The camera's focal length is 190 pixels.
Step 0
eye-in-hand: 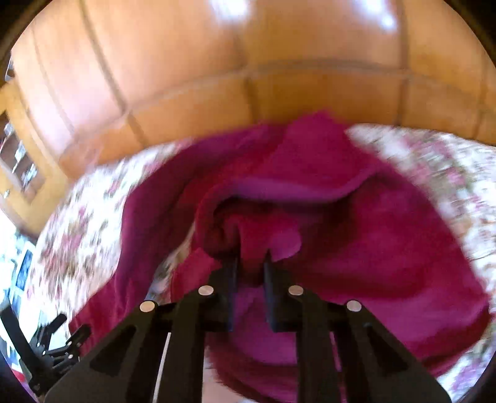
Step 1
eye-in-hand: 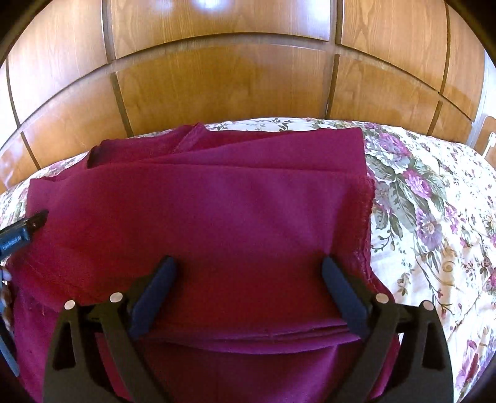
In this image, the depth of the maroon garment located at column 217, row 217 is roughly 11.7 cm.
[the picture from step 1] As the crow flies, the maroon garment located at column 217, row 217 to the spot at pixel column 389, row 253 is 13.9 cm.
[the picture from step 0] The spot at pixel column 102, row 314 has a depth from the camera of 21.1 cm.
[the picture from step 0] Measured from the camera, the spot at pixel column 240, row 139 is 35.4 cm away.
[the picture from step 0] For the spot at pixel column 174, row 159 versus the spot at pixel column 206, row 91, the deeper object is the spot at pixel column 206, row 91.
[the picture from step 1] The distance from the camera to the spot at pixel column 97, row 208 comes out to 11.7 cm.
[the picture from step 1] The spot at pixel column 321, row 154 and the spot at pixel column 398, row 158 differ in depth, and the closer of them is the spot at pixel column 321, row 154.
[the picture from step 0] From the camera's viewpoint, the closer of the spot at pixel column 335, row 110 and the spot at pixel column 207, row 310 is the spot at pixel column 207, row 310.
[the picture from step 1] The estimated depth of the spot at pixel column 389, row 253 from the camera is 12.0 cm.
